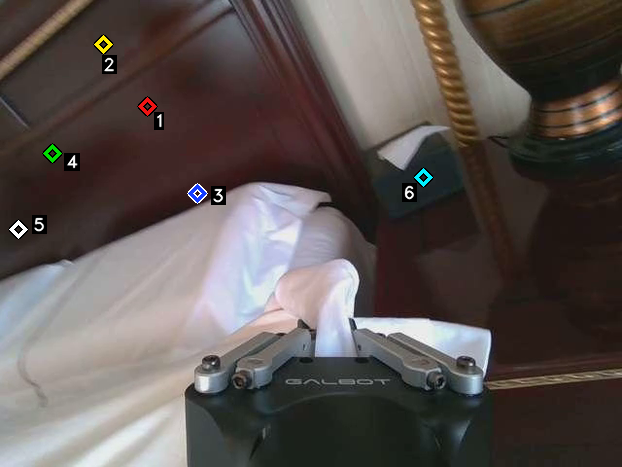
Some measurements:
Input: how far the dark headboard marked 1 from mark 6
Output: About 565mm
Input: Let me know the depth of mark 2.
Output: About 716mm
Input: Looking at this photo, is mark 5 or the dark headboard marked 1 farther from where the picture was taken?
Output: Mark 5
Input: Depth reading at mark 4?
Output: About 884mm
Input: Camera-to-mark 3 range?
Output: About 906mm
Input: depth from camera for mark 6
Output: About 629mm
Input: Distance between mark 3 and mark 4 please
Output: About 348mm
